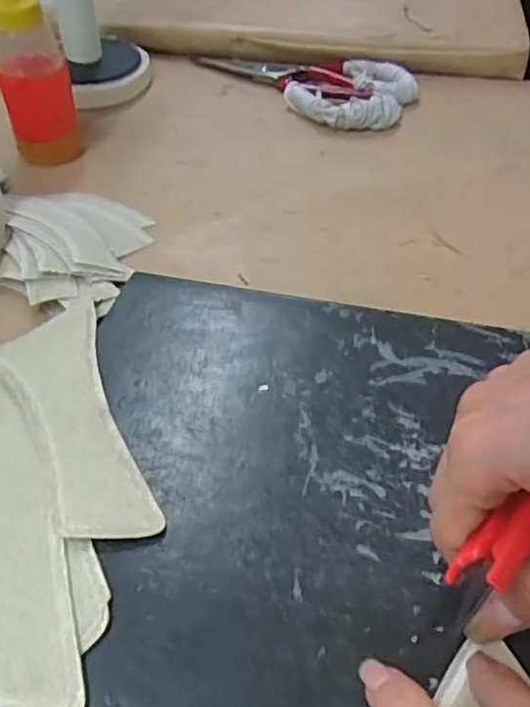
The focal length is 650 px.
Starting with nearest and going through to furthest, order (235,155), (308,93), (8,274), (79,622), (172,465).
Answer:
(79,622)
(172,465)
(8,274)
(235,155)
(308,93)

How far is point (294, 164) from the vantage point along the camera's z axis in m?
0.501

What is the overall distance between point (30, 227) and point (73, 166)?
118 millimetres

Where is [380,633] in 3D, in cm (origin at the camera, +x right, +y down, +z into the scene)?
(4.2, 10.1, 23.3)

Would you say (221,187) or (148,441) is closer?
(148,441)

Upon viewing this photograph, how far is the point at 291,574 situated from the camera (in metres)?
0.249

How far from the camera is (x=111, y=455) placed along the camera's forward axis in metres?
0.285

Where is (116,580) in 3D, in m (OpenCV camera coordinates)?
(-0.057, 0.087, 0.247)

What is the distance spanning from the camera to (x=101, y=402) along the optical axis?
0.304 meters

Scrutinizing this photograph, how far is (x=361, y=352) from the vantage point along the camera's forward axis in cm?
33.0

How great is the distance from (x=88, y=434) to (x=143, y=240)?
0.574 feet

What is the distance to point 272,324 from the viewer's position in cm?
34.1

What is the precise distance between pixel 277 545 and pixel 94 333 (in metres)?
0.152

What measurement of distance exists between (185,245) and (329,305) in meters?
0.125

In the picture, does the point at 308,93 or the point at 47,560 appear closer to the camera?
the point at 47,560

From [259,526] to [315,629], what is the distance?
1.81 inches

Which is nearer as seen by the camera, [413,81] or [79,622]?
[79,622]

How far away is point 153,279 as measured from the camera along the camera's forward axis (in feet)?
1.226

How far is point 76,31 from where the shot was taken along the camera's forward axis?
1.888 ft

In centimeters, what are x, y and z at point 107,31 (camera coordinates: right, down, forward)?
(-15.6, -32.0, 64.4)

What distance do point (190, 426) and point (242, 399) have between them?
1.11 inches

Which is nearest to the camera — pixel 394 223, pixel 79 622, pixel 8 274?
pixel 79 622

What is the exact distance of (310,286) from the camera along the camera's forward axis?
0.405m
